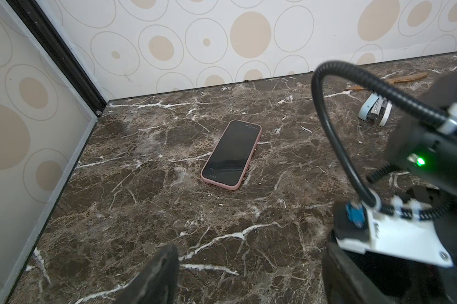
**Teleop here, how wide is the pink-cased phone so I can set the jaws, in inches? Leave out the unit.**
3.0

